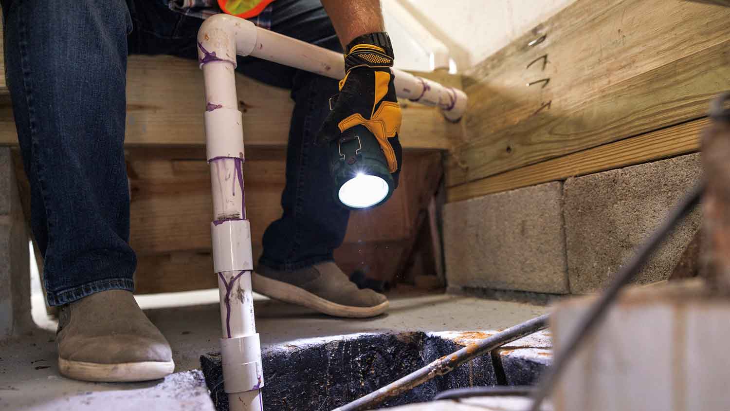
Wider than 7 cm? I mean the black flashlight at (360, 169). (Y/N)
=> Y.
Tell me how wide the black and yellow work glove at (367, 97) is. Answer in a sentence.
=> Measured across, the black and yellow work glove at (367, 97) comes to 10.8 cm.
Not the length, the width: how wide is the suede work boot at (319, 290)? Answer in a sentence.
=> A gripper closing on the suede work boot at (319, 290) needs an opening of about 10.0 cm.
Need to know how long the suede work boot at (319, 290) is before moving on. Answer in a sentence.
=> The overall length of the suede work boot at (319, 290) works out to 29.3 cm.
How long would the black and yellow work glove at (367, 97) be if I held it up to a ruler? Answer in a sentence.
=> The estimated length of the black and yellow work glove at (367, 97) is 25.5 cm.
